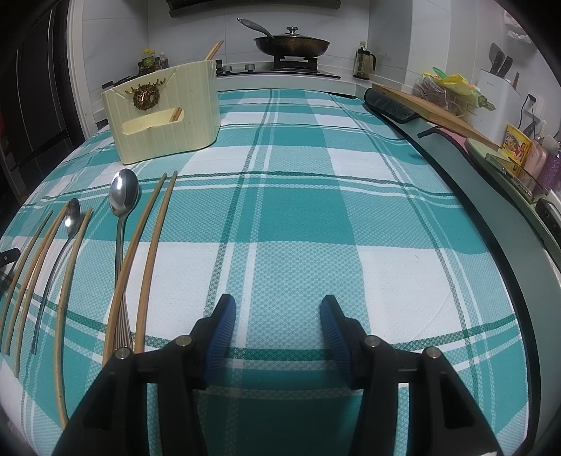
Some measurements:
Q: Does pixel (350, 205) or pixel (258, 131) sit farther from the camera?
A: Probably pixel (258, 131).
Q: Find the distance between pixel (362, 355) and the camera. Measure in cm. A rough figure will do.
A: Close to 7 centimetres.
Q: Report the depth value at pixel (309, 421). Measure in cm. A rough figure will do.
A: That's 8 centimetres.
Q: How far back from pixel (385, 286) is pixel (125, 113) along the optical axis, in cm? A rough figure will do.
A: About 6 centimetres.
